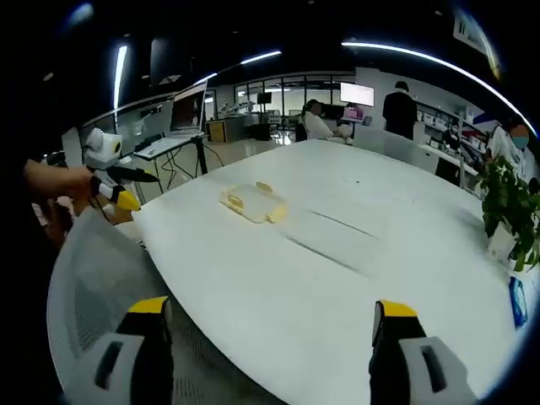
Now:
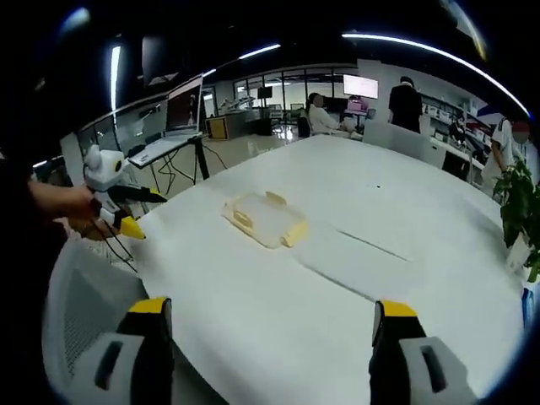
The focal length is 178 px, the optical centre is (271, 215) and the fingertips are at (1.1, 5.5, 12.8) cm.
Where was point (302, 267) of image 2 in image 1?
[283, 237]
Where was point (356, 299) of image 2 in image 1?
[330, 264]
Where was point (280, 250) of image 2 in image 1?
[265, 224]
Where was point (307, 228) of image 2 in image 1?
[288, 209]
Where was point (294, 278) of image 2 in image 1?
[274, 244]
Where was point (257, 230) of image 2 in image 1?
[246, 209]
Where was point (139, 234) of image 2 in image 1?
[135, 206]
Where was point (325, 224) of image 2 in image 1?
[304, 208]
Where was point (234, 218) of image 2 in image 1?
[228, 201]
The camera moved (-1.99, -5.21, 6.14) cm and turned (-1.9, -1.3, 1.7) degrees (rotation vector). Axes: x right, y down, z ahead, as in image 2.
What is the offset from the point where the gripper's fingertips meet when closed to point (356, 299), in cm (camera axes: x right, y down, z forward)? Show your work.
In image 1: (330, 264)
Lens distortion: too large to triangulate
Depth by eye ≈ 21.1 cm
Right of the camera ≈ 12.1 cm
Down from the camera ≈ 12.1 cm
From the fingertips = (right, down, depth) - fingertips = (12.1, 12.1, 21.1) - (1.1, 5.5, 12.8) = (11.0, 6.6, 8.3) cm
Between the fingers? no
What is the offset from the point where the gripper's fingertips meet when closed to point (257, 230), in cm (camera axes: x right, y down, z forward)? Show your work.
In image 1: (246, 209)
Lens distortion: small
With the camera's turn undone = (246, 209) rotated by (1.9, 1.3, -1.7) degrees = (250, 204)
Parallax in y = 204 - 230 = -26 px
Pixels from centre = 204 - 215 = -11 px
Depth = (focal length · move down - pixels from centre · move ahead) / parallax = (178 · (-5.21) - (-11) · 6.14) / (-26) = (-927.38 - (-67.54)) / (-26) = -859.84 / (-26) = 33.1 cm
Right of the camera ≈ -2.5 cm
Down from the camera ≈ 2.9 cm
From the fingertips = (right, down, depth) - fingertips = (-2.5, 2.9, 33.1) - (1.1, 5.5, 12.8) = (-3.6, -2.6, 20.3) cm
Between the fingers? no
